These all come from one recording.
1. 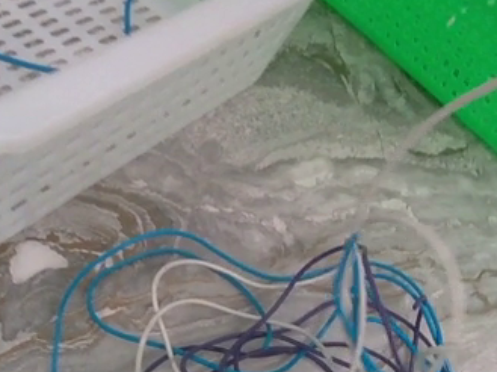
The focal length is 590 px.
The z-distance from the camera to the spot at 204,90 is 25.7 cm.
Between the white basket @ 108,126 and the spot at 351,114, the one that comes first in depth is the white basket @ 108,126.
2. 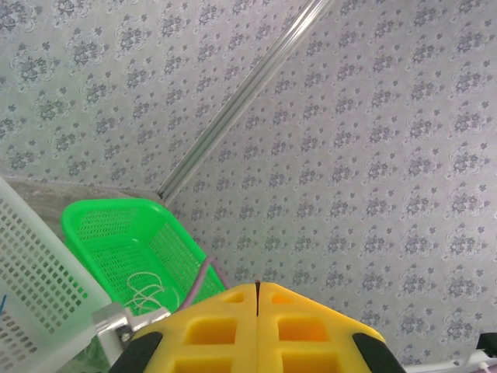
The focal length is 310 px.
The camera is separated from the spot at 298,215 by 80.2 cm.
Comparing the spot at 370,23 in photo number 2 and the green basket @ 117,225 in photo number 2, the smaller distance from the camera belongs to the green basket @ 117,225 in photo number 2.
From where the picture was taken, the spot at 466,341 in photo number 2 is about 61.5 cm away.
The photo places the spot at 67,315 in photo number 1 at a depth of 22.4 cm.
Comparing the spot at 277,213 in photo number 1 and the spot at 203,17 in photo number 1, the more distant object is the spot at 277,213 in photo number 1.
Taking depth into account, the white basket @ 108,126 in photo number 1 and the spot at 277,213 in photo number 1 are 9.4 cm apart.
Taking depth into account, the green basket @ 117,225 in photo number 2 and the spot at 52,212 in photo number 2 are 12.6 cm apart.
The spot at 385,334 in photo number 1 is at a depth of 24.1 cm.
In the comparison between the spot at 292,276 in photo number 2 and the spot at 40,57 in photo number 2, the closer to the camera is the spot at 40,57 in photo number 2.
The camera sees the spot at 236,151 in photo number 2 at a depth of 90.1 cm.
